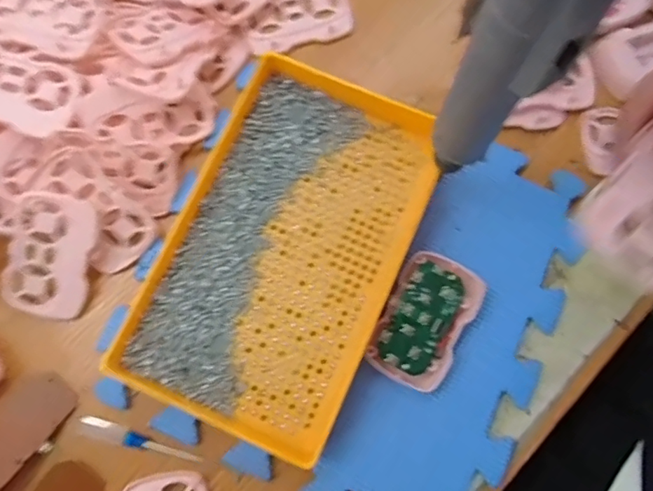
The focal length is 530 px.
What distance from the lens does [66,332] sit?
1.280 ft

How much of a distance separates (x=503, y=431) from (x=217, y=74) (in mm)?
344

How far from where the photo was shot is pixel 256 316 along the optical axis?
36.4 centimetres

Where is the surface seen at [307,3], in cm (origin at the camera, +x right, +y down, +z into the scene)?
(-1.5, -19.9, 43.7)

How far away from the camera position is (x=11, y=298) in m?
0.373

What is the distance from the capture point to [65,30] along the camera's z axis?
37.9 cm

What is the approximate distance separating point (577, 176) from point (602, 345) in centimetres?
12.5

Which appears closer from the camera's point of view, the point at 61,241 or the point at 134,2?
the point at 61,241

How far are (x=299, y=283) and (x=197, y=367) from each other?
0.088 meters

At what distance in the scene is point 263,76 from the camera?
1.265ft

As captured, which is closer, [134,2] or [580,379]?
[580,379]

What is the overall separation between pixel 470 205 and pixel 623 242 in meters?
0.140

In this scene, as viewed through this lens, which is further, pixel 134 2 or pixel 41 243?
pixel 134 2

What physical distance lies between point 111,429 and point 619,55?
18.33 inches

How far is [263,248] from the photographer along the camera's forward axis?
372 millimetres

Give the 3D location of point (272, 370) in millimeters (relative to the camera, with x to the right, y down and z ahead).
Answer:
(-36, 84, 358)

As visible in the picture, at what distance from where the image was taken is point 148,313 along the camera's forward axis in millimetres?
353

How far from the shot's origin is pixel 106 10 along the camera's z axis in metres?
0.394

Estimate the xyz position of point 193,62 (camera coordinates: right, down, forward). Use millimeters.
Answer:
(-100, -137, 399)

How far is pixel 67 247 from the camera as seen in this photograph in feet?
1.225

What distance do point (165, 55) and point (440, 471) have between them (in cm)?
35.0
